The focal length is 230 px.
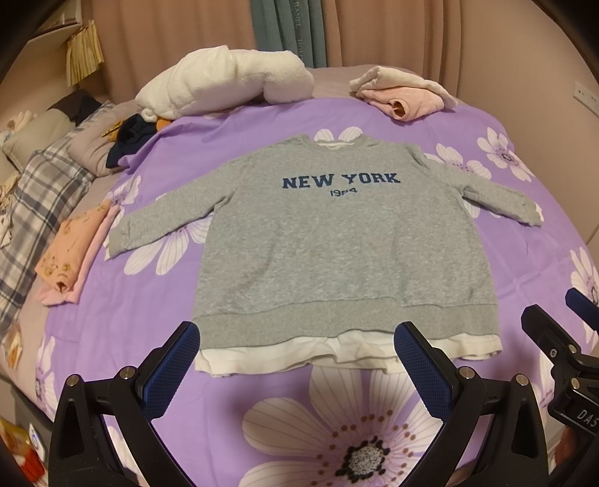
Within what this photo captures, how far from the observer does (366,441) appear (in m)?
0.157

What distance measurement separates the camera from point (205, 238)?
0.336 metres

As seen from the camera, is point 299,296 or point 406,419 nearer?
point 406,419

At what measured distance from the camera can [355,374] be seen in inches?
7.96

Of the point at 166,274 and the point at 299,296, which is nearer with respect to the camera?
the point at 299,296

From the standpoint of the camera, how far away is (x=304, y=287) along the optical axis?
255 millimetres

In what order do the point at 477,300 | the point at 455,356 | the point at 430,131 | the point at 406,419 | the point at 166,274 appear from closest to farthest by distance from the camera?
the point at 406,419
the point at 455,356
the point at 477,300
the point at 166,274
the point at 430,131

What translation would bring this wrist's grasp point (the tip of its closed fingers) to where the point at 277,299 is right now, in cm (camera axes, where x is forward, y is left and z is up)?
(11.8, 2.3, -1.2)

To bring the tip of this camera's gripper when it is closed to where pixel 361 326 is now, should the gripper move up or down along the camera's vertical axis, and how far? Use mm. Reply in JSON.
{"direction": "down", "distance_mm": 35}

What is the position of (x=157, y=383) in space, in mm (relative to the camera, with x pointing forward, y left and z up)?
(63, 51, -46)

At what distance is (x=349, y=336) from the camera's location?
0.721 ft

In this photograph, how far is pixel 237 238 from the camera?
319 millimetres

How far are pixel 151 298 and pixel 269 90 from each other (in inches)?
21.14

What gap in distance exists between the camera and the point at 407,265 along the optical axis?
0.261 m

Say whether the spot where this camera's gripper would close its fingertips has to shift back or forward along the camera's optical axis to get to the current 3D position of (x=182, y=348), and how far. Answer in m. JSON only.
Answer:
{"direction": "back", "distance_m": 0.044}

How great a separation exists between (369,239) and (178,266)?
27.5 centimetres

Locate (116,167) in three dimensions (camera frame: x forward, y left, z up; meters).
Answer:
(0.578, 0.639, 0.314)

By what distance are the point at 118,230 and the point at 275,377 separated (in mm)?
415

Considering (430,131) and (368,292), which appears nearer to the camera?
(368,292)

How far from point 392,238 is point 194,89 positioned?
570 mm

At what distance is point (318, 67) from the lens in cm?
96.5

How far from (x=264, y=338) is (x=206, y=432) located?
12.3 centimetres

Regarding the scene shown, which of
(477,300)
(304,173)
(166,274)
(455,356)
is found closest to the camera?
(455,356)

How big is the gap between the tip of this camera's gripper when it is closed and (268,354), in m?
0.108

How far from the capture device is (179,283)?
291mm

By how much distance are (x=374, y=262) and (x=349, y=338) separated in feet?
0.316

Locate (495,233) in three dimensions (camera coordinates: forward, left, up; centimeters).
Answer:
(28.8, -33.6, 4.0)
